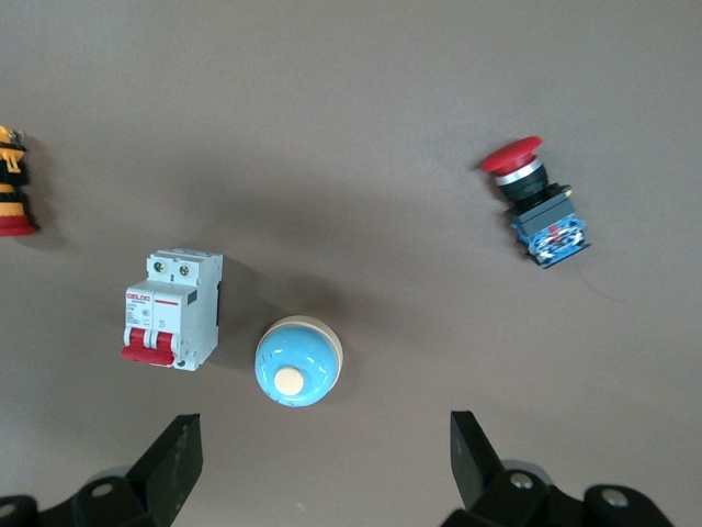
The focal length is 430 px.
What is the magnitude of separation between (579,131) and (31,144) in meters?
0.38

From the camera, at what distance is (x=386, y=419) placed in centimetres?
32.8

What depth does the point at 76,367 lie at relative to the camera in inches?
13.38

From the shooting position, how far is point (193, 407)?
34.0 centimetres

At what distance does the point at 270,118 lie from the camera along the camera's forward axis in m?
0.29

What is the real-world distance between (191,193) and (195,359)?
11.7 centimetres

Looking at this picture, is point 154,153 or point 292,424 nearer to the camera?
point 154,153

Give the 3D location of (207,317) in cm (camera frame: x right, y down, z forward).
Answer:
(-10.3, 3.7, 30.0)

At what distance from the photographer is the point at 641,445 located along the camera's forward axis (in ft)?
1.03

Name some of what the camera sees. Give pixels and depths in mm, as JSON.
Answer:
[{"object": "small orange-and-red switch", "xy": [14, 186], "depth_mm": 303}, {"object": "white circuit breaker", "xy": [174, 306], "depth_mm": 254}, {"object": "red push button", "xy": [533, 204], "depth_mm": 265}]

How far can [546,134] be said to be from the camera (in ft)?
0.91

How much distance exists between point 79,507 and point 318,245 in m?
0.22

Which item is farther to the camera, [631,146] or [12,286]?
[12,286]

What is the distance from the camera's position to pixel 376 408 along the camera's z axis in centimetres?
32.7

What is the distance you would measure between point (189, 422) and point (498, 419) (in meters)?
0.25

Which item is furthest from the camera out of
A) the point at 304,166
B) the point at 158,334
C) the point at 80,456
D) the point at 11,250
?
the point at 80,456

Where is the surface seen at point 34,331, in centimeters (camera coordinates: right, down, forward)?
(-25.5, 5.3, 33.6)

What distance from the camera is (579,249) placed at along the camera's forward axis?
0.865ft
